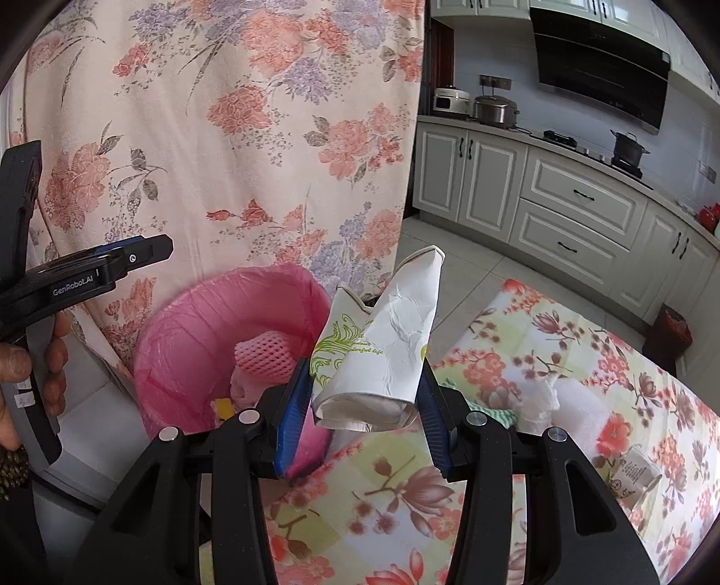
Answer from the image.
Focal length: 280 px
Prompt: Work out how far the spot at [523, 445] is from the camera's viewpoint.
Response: 6.4 cm

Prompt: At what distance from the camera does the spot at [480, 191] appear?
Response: 150.3 cm

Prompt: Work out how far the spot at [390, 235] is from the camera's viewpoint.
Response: 62.4 cm

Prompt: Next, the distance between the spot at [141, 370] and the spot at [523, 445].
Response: 31.5 cm

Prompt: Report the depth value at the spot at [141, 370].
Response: 21.2 cm

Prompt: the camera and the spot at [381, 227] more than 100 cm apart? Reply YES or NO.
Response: NO

